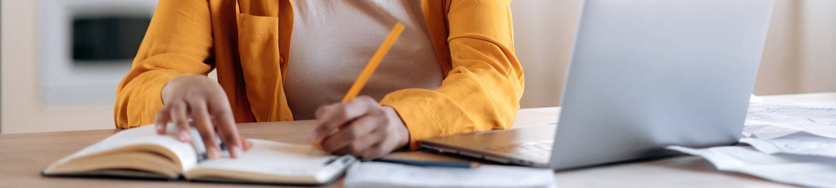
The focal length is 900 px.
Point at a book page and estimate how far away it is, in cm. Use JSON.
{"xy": [271, 164], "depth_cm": 86.5}
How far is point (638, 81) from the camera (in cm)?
88.2
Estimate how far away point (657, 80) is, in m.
0.90
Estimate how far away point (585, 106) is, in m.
0.85
